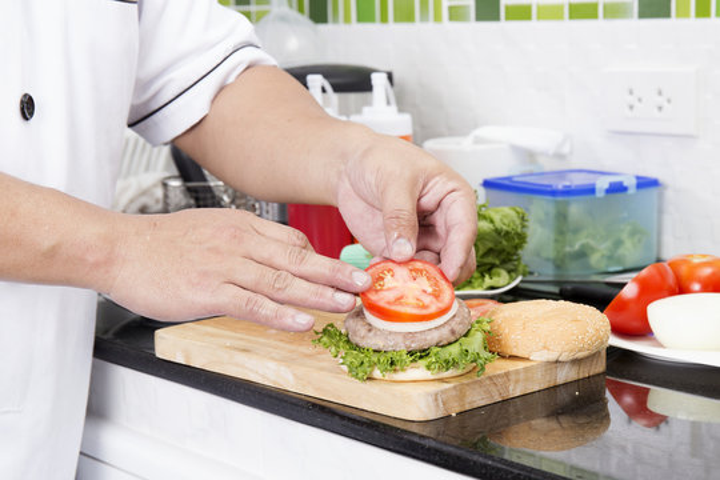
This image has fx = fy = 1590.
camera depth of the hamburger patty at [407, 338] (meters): 1.31
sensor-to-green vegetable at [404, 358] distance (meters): 1.30
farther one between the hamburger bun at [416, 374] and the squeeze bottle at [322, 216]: squeeze bottle
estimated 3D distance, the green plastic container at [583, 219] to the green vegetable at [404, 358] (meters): 0.50
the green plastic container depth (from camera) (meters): 1.73
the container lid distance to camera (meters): 1.73
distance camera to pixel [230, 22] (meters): 1.62
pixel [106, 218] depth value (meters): 1.26
